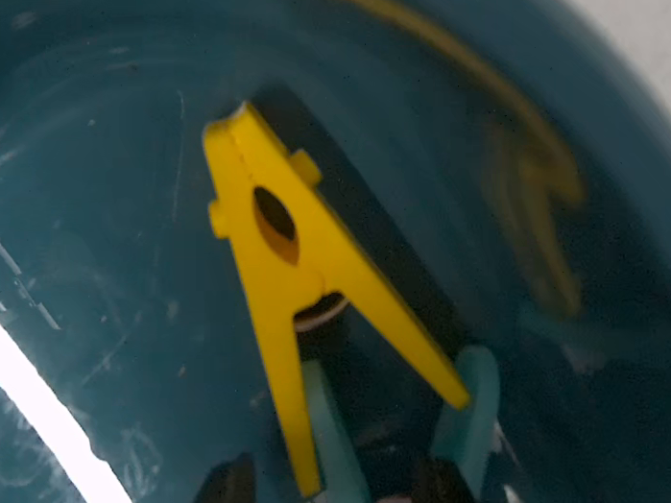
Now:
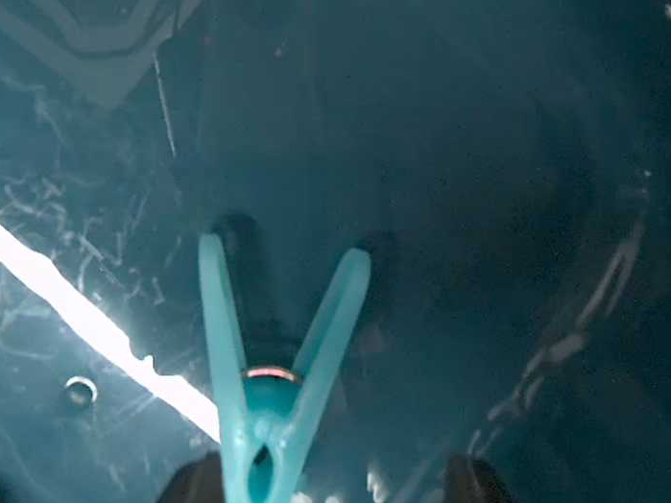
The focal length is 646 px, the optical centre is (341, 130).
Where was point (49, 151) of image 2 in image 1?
out of view
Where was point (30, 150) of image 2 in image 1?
out of view
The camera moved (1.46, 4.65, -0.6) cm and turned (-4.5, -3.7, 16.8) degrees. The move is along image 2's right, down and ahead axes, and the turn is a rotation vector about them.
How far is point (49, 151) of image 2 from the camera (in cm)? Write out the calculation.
In image 1: out of view, so can't triangulate
Depth by eye ~ 11.2 cm
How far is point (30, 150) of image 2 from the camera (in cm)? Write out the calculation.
In image 1: out of view, so can't triangulate
Depth by eye ~ 11.2 cm
